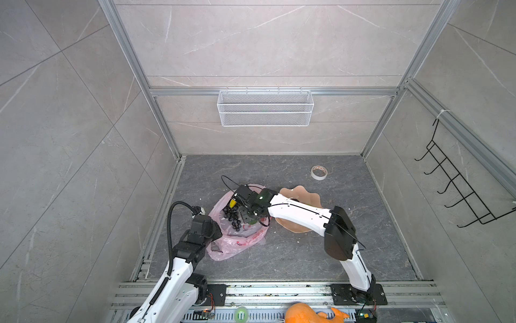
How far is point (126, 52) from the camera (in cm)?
78.3
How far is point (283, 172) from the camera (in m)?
1.15
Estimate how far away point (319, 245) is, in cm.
88.0
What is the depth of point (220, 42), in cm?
78.3
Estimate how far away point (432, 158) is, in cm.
77.8
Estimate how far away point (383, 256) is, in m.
0.85
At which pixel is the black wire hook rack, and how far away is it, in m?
(440, 158), 0.751 m
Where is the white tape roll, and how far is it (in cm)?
(313, 176), 110.8 cm
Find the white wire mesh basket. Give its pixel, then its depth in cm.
(235, 112), 89.4 cm
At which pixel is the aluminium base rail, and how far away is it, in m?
(126, 296), 0.763 m
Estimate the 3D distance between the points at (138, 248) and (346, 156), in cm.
123.2
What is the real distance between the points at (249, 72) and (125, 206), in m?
0.78
